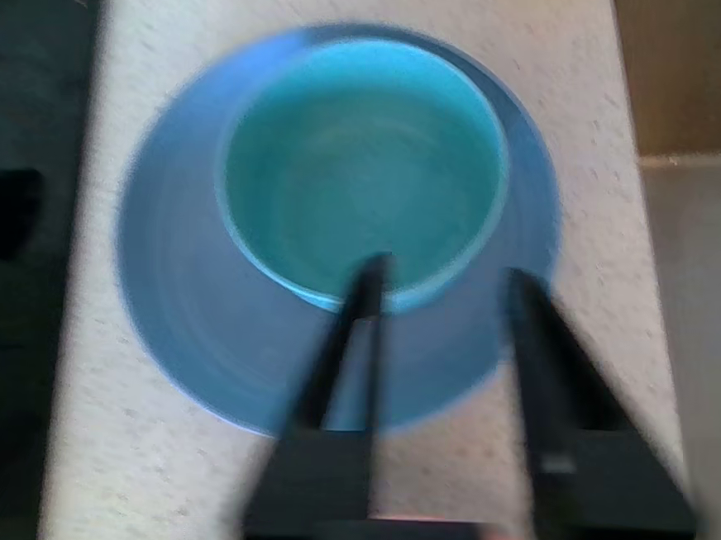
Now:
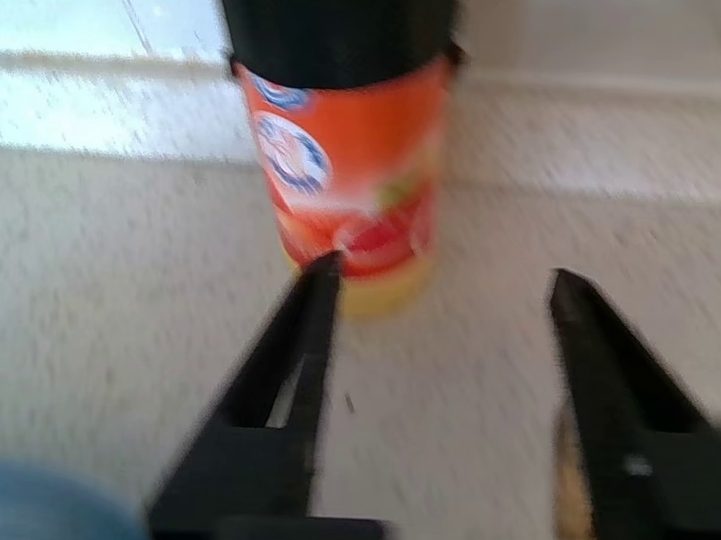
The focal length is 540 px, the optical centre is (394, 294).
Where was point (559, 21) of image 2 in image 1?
out of view
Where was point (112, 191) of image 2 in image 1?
out of view
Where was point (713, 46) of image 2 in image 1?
out of view
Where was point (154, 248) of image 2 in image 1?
out of view
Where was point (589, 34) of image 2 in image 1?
out of view
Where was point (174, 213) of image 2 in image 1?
out of view
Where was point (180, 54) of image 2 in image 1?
out of view
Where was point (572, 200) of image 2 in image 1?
out of view
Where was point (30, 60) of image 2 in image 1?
out of view
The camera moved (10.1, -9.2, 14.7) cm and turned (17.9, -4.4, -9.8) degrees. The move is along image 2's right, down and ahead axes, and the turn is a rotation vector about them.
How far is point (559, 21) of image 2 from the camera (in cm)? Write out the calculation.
Match in image 1: out of view, so can't triangulate
Depth by eye ≈ 18.5 cm
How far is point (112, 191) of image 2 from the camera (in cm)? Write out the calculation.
Match in image 1: out of view, so can't triangulate
Depth by eye ≈ 23.5 cm
